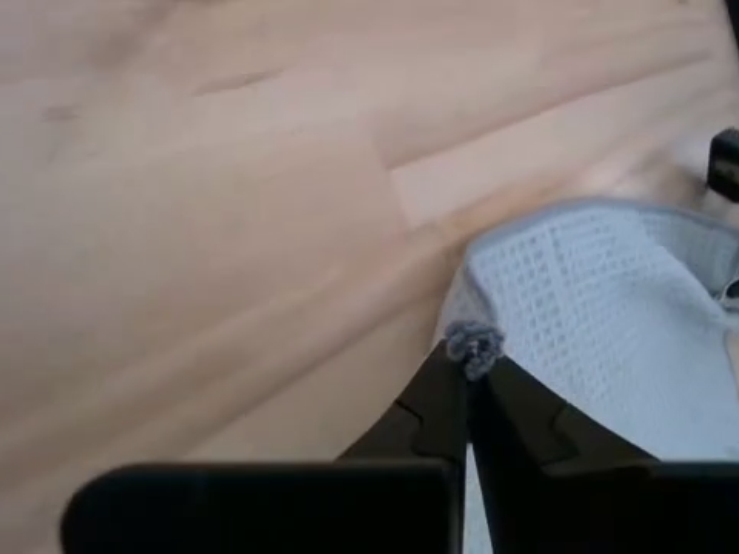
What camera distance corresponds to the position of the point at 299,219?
15.3cm

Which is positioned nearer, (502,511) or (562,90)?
(502,511)

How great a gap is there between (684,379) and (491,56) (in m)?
0.229

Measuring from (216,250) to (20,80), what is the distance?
0.054 m

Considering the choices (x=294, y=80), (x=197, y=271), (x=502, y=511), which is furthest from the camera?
(x=294, y=80)

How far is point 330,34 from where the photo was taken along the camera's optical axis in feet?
0.554

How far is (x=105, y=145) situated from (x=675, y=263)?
0.311 metres

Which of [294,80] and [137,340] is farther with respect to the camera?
[294,80]

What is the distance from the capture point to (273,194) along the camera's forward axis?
0.149 meters

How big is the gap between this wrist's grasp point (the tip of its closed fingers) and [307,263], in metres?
0.065

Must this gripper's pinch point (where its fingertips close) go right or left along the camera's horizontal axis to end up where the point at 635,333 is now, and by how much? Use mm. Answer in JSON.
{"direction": "right", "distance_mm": 126}

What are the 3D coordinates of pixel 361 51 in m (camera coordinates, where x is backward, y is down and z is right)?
(-0.176, -0.079, -0.003)

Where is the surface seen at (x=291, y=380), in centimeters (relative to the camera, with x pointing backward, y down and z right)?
(-14.5, 3.0, -2.2)

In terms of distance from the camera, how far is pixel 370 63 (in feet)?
0.581

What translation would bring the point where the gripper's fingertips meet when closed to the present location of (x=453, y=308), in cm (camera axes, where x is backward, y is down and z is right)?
(-7.9, -0.8, 1.0)

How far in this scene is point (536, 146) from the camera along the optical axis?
0.232 metres

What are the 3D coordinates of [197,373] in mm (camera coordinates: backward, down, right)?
(-130, 24, -43)

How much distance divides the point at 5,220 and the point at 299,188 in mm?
71

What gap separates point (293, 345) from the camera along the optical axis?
0.146m

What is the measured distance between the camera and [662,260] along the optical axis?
29.0 cm

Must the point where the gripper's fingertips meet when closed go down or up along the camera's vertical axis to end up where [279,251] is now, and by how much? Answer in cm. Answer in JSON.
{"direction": "up", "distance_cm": 2.8}

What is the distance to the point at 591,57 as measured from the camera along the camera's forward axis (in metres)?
0.278

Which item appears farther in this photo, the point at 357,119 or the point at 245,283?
the point at 357,119

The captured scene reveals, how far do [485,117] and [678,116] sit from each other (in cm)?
22.8

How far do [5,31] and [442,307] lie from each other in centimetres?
14.1

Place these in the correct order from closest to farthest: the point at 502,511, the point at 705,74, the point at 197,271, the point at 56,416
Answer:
1. the point at 502,511
2. the point at 56,416
3. the point at 197,271
4. the point at 705,74

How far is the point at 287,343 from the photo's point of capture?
0.145m
